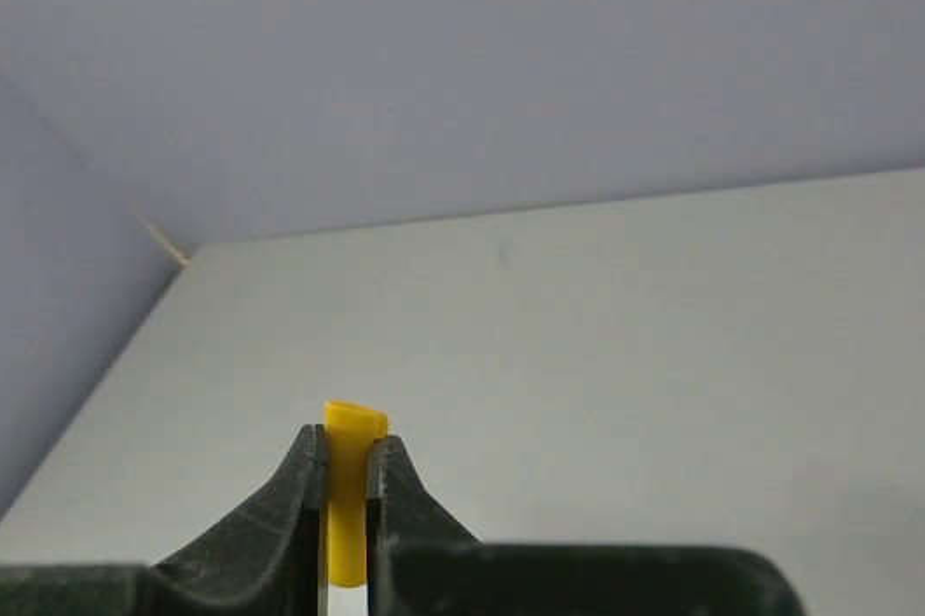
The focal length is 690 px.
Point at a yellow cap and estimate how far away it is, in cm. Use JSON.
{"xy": [351, 424], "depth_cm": 14.6}
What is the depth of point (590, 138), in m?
0.566
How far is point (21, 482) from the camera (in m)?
0.815
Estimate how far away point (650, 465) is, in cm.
43.1
